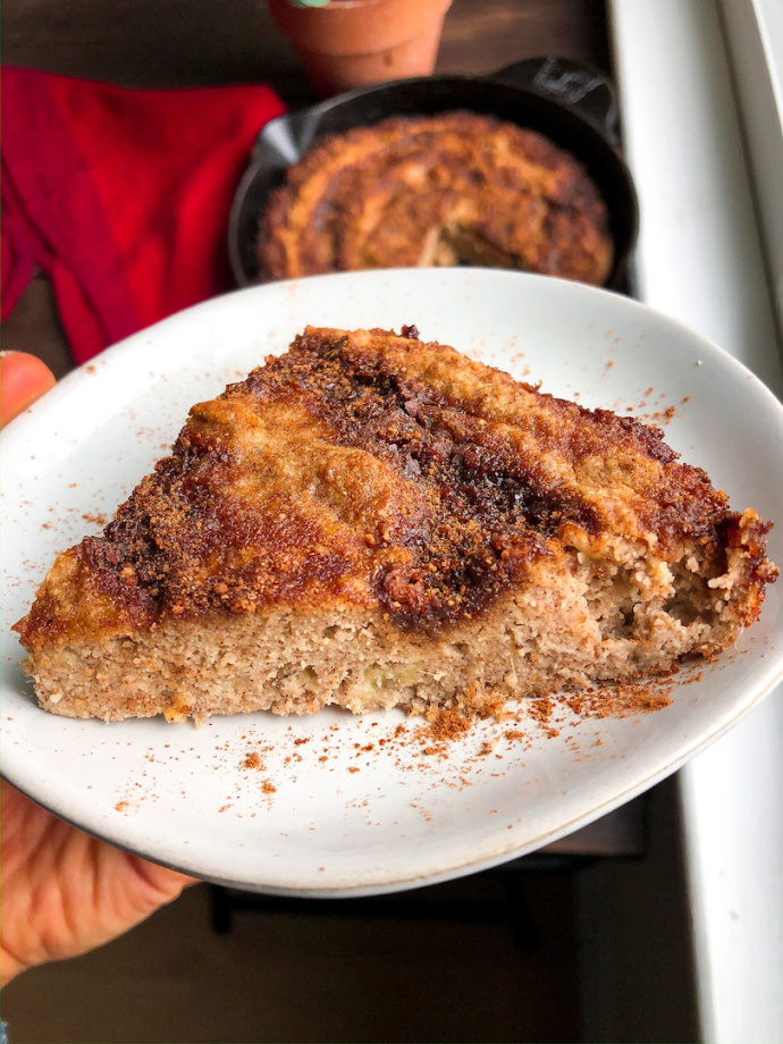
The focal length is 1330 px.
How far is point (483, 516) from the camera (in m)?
0.60
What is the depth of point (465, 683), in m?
0.61
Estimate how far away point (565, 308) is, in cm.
70.5
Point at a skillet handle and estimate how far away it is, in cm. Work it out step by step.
Location: (567, 89)
Opposite edges: (505, 66), (617, 111)
Apparent size = √((617 - 505)² + (111 - 66)²) = 121 px
True size ≈ 7.8 cm
Depth = focal length · true size / apparent size = 1330 · 7.8 / 121 = 85.7 cm
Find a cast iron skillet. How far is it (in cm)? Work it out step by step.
Location: (497, 95)
Opposite edges: (252, 160), (616, 119)
Apparent size = √((616 - 252)² + (160 - 119)²) = 366 px
True size ≈ 23.1 cm
Depth = focal length · true size / apparent size = 1330 · 23.1 / 366 = 83.9 cm
